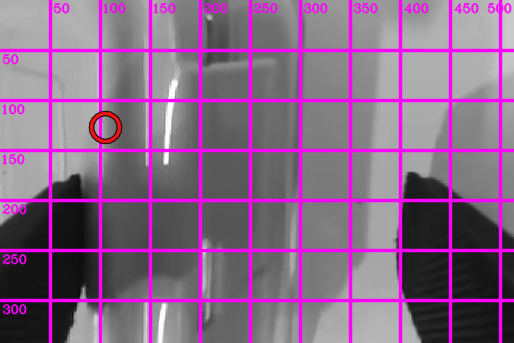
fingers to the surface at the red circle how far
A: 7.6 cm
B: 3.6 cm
B
